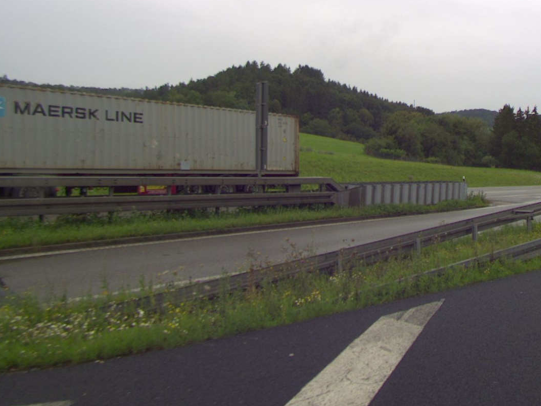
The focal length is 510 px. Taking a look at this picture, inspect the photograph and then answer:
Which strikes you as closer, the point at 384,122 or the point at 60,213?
the point at 60,213

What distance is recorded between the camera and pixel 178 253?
922cm

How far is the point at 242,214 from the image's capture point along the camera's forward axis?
43.5ft

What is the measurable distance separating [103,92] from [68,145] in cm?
200

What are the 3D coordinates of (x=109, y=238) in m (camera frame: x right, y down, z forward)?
(-3.13, 0.65, 10.75)

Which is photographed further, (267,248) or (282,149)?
(282,149)

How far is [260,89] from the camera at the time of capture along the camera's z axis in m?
14.1

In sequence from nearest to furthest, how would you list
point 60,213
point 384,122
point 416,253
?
point 416,253
point 60,213
point 384,122

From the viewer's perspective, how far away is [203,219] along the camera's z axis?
1260cm

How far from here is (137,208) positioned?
1181 cm

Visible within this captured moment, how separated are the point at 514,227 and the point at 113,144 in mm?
13236

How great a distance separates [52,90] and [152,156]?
12.3 feet

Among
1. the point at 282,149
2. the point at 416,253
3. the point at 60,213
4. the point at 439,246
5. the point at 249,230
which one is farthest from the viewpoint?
the point at 282,149

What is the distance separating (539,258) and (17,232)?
9231 millimetres

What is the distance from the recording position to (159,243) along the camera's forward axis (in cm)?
1039

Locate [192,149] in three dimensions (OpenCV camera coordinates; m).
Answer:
(-2.87, -1.97, 19.89)

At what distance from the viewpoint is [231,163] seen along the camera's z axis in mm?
20925

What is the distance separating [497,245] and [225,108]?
14.2 metres

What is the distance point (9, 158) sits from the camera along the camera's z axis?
16.5 meters

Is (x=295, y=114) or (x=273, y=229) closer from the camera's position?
(x=273, y=229)

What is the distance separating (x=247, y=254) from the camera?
356 inches

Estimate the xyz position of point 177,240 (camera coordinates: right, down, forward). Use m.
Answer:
(-1.87, 0.72, 10.94)

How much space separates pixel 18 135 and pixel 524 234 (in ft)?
47.8
